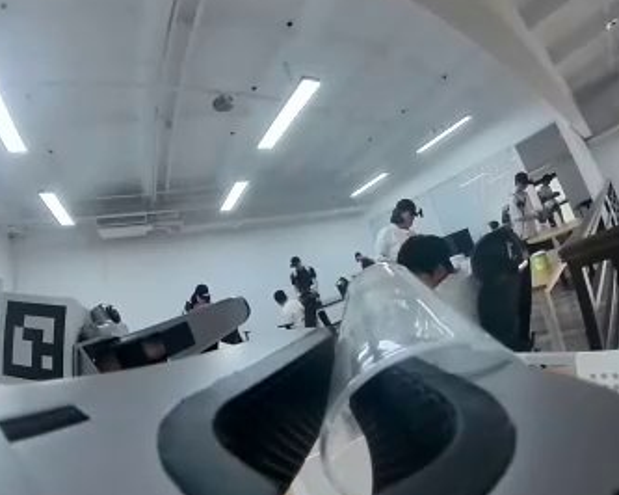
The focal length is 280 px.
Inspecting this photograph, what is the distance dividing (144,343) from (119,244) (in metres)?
5.873

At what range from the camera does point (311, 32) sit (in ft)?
8.046

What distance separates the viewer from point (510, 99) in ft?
12.508

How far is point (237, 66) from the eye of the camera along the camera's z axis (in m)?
2.684

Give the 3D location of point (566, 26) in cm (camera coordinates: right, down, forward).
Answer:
(397.1, -324.7, 243.4)

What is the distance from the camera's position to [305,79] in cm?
211.1

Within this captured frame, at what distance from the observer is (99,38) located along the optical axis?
172.5 centimetres

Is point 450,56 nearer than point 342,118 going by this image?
Yes

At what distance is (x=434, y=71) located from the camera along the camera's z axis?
3.476 m

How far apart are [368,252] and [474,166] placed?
3.072m

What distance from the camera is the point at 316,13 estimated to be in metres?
2.217

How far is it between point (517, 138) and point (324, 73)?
3639mm

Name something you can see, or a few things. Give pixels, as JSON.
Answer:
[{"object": "cup", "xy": [396, 332]}]

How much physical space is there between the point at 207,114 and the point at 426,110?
3.900 metres

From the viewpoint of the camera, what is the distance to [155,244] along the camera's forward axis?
518.1cm

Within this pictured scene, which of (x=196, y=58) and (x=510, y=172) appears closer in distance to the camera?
(x=196, y=58)

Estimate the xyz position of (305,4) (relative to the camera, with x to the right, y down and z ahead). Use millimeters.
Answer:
(-92, -2296, 2082)

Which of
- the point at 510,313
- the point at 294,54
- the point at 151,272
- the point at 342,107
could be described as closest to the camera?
the point at 510,313
